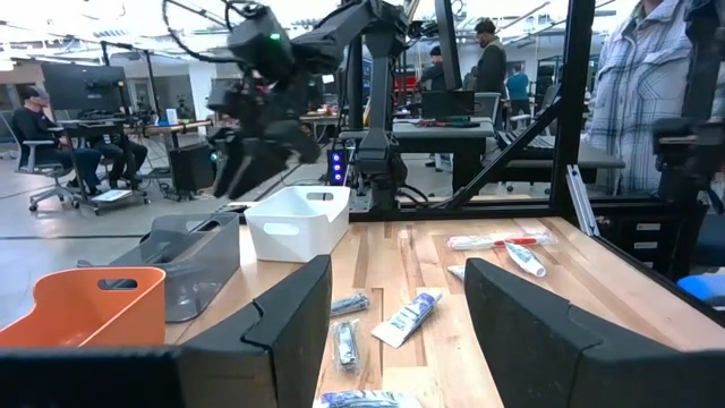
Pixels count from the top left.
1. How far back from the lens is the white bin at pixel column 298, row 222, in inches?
approx. 21.5 in
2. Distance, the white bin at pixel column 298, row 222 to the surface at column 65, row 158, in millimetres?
approx. 3716 mm
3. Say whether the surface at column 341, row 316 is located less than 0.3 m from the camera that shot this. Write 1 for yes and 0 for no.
0
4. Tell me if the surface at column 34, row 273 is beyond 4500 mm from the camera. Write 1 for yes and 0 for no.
0
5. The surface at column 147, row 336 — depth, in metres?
approx. 0.339 m
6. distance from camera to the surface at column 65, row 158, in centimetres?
approx. 320.4 cm
